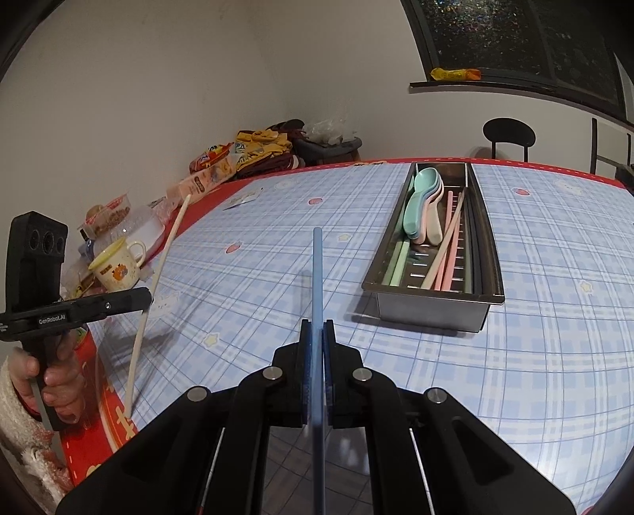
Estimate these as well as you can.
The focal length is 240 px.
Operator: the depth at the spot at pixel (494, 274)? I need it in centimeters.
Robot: Roughly 13 cm.
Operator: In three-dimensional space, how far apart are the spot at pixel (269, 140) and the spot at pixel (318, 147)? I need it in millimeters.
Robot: Roughly 225 mm.
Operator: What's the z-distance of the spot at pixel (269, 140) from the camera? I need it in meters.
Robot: Roughly 0.99 m.
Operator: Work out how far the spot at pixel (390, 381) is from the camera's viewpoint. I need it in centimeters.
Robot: Roughly 8 cm.
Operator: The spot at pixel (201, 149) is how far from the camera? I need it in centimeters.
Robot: Roughly 87 cm.
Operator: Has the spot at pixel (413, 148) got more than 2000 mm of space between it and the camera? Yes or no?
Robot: No.
